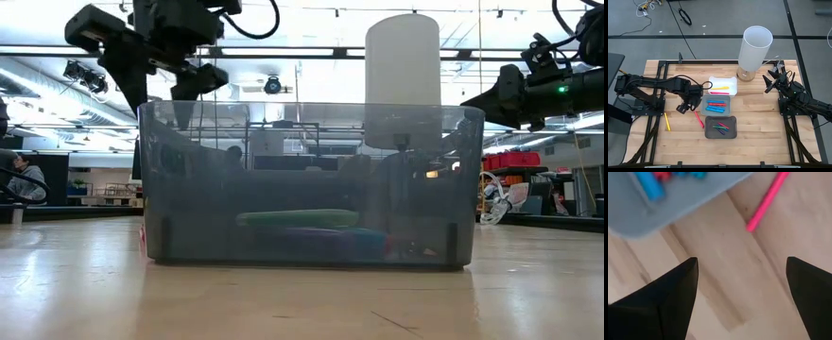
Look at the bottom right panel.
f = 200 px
Relative to where the jaws point in the wrist view, the pink marker at (780, 177) is four centimetres up.
Relative to where the jaws point in the wrist view, the grey tray at (712, 189) is three centimetres up.
The grey tray at (712, 189) is positioned to the gripper's left.
Measured sideways from the fingers, the position of the pink marker at (780, 177) is five centimetres right.
